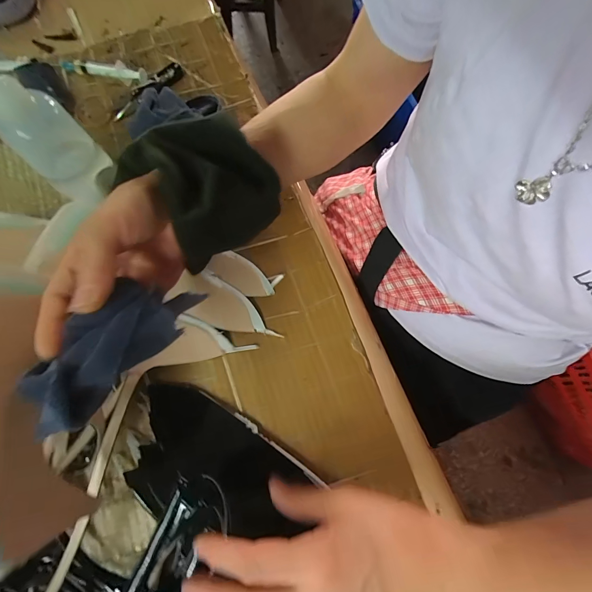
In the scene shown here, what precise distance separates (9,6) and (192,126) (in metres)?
0.41

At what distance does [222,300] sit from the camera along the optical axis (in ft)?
1.08

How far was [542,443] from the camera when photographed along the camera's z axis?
995 millimetres

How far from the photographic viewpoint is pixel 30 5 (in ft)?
1.38

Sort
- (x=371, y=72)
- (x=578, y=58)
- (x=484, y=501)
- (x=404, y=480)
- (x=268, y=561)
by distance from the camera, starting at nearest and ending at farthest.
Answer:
1. (x=578, y=58)
2. (x=268, y=561)
3. (x=371, y=72)
4. (x=404, y=480)
5. (x=484, y=501)

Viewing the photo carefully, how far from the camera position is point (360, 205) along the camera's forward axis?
395mm

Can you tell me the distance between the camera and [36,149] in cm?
29.3

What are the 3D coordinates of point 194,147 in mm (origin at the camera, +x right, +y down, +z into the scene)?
(-72, -106, 233)

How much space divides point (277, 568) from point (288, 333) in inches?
7.37

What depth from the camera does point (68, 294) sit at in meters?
0.22

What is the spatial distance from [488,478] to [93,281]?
1.26 meters

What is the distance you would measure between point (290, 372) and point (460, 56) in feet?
0.90

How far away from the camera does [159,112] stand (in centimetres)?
32.6

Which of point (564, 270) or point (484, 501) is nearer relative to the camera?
point (564, 270)

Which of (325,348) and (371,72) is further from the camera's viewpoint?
(325,348)

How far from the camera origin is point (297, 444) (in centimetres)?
30.6

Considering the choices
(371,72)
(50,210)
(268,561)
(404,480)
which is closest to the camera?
(268,561)

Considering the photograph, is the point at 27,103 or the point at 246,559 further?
the point at 27,103

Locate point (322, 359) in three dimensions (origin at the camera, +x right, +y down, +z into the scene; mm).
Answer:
(27, 64, 326)

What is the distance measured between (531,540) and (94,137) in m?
0.54

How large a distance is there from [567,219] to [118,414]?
34.8cm

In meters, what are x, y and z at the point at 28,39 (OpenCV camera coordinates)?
(-0.345, -0.331, 0.419)

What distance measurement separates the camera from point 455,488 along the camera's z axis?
3.446 feet
